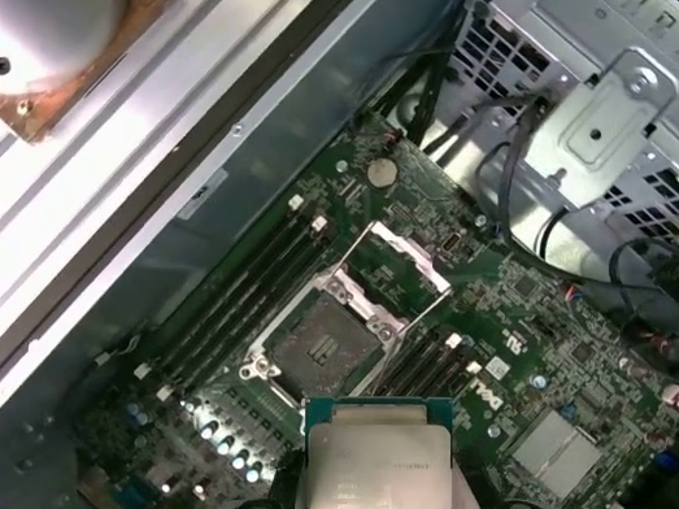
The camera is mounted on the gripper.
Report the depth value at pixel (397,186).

351mm

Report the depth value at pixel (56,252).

373mm

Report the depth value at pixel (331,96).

286mm

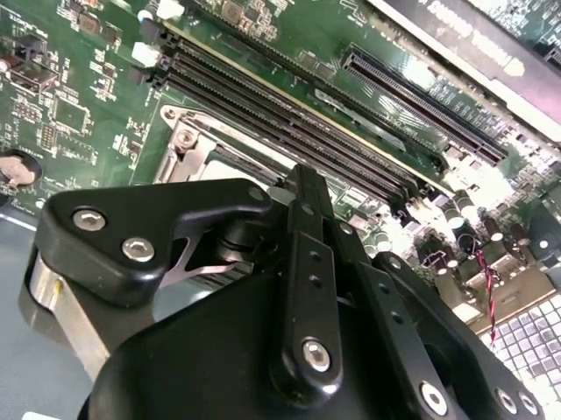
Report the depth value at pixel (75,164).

198mm

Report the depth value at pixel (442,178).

154mm

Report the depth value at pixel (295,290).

76mm

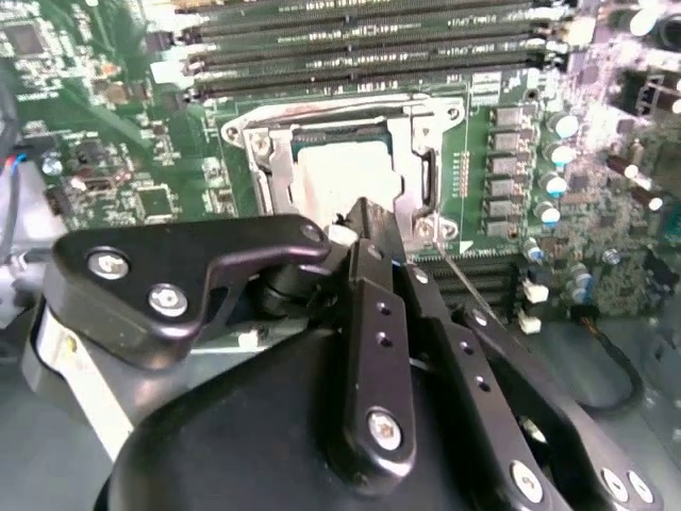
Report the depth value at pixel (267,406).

66mm

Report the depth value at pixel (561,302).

226mm

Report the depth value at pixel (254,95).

172mm

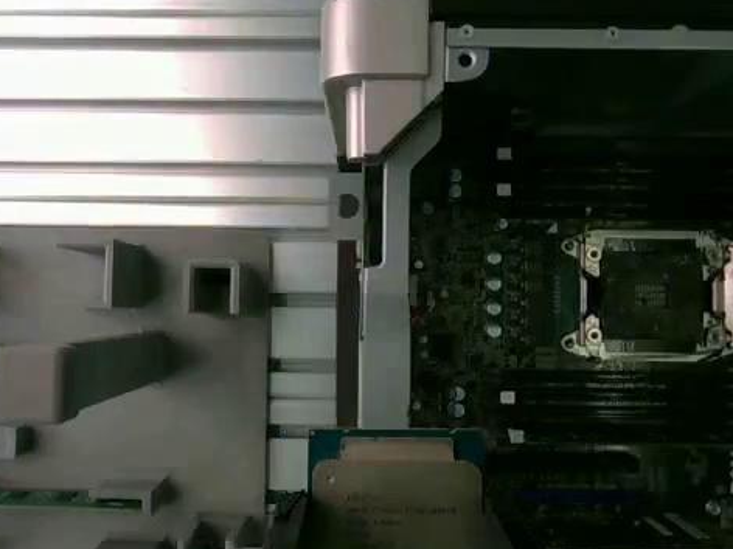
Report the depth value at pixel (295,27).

384mm

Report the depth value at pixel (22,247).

372mm

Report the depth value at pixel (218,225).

378mm

